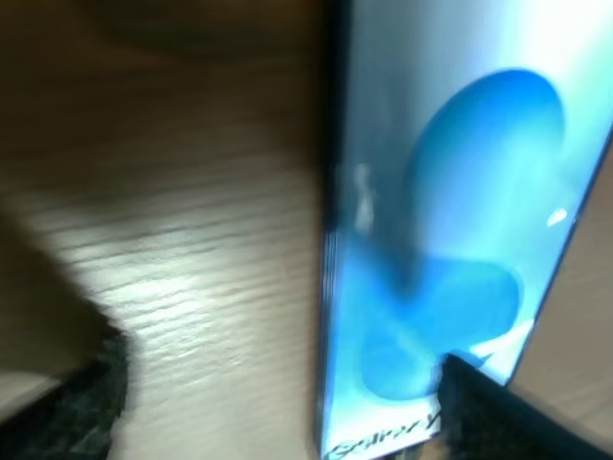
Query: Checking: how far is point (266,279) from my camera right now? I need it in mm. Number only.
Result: 97
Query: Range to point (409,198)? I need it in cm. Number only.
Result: 9.1
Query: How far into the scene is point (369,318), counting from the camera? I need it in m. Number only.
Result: 0.106
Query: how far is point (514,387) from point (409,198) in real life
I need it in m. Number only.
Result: 0.132
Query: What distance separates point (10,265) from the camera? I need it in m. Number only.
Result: 0.073
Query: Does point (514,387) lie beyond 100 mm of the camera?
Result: yes
